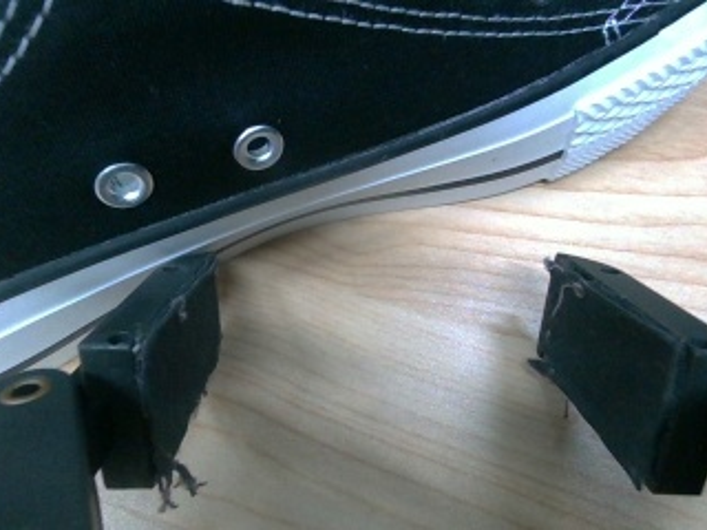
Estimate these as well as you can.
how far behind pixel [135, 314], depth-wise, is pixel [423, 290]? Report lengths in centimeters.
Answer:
4.9 centimeters.
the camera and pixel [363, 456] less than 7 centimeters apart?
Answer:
No.
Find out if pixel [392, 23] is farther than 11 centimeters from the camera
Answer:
No.
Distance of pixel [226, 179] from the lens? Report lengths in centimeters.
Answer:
8.0 centimeters.
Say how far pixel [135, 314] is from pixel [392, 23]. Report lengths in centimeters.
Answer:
5.9 centimeters.
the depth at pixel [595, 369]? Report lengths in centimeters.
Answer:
7.8 centimeters.
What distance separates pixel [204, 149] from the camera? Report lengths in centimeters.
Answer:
7.4 centimeters.
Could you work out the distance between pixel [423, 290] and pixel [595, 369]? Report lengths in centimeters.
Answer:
4.3 centimeters.
